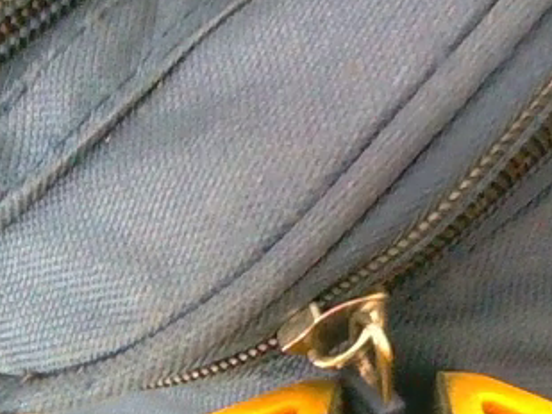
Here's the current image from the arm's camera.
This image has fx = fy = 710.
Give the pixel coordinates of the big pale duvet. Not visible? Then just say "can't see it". can't see it
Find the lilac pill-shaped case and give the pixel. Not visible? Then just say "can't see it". can't see it
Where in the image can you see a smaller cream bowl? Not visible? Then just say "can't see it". can't see it
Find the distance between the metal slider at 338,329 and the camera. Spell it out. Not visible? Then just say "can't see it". Nine centimetres
